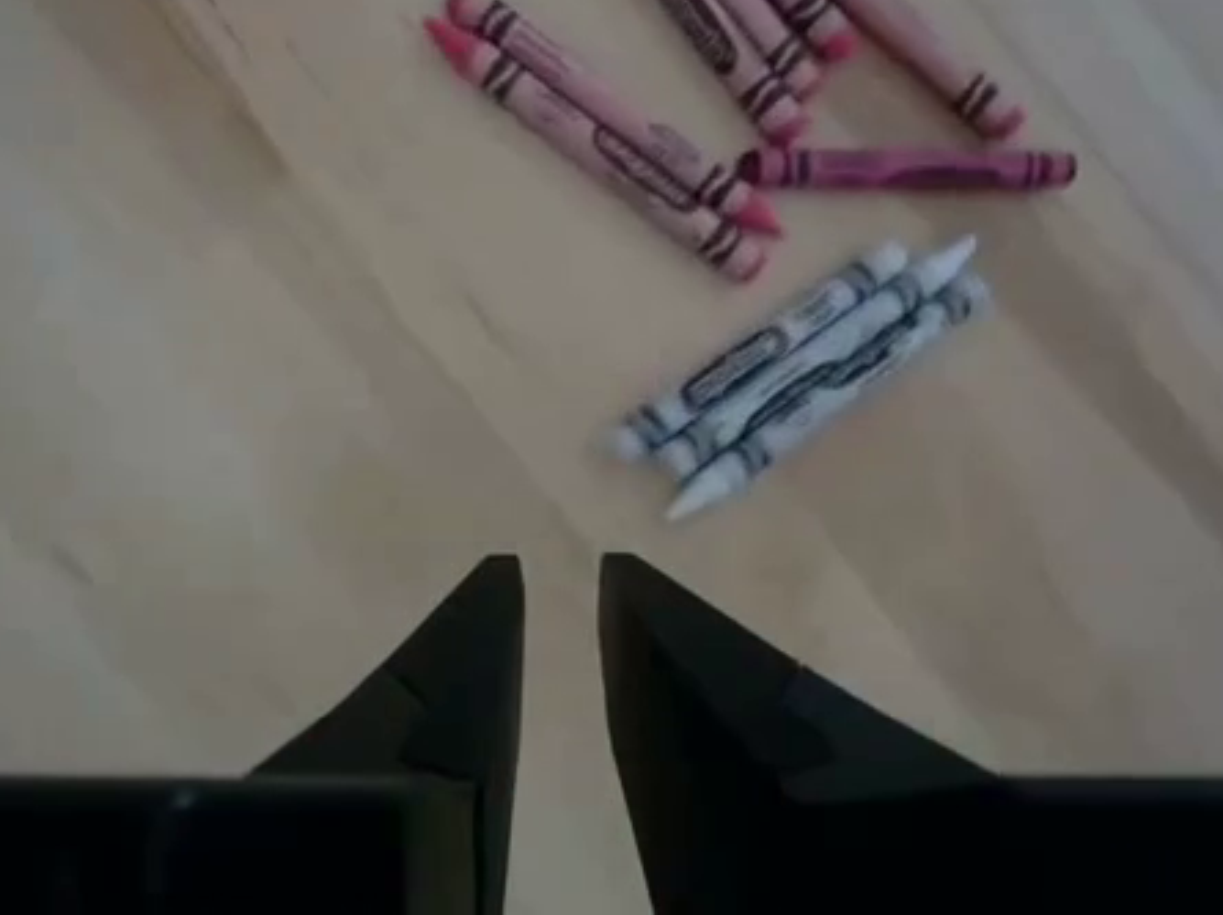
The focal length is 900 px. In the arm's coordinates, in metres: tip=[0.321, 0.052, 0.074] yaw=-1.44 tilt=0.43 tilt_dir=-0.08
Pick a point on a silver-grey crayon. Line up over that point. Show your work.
Silver-grey crayon: at (817, 309)
Spot straight below the gripper: (493, 535)
Offset right in the image ≈ 0.074 m
Offset up in the image ≈ 0.051 m
Image right, in the arm's axes = (cos(yaw), sin(yaw)) = (cos(-1.44), sin(-1.44)) = (0.130, -0.991)
Image up, in the arm's axes = (-sin(yaw), cos(yaw)) = (0.991, 0.130)
Move = offset right · image right + offset up · image up = 0.074 · (0.130, -0.991) + 0.051 · (0.991, 0.130) = (0.060, -0.067) m
Goal = tip + move = (0.321, 0.052) + (0.060, -0.067) = (0.381, -0.015) m
Length of the move = √(0.060² + (-0.067)²) = 0.090 m
Lined up before the move (within 0.02 m)? 0.090 ≥ 0.02, so no
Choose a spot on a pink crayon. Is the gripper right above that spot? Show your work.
Pink crayon: at (592, 147)
Spot straight below the gripper: (493, 535)
Offset right in the image ≈ 0.021 m
Offset up in the image ≈ 0.085 m
Image right, in the arm's axes = (cos(yaw), sin(yaw)) = (cos(-1.44), sin(-1.44)) = (0.130, -0.991)
Image up, in the arm's axes = (-sin(yaw), cos(yaw)) = (0.991, 0.130)
Move = offset right · image right + offset up · image up = 0.021 · (0.130, -0.991) + 0.085 · (0.991, 0.130) = (0.087, -0.010) m
Goal = tip + move = (0.321, 0.052) + (0.087, -0.010) = (0.408, 0.042) m
Length of the move = √(0.087² + (-0.010)²) = 0.088 m
Lined up (within 0.02 m)? 0.088 ≥ 0.02, so no
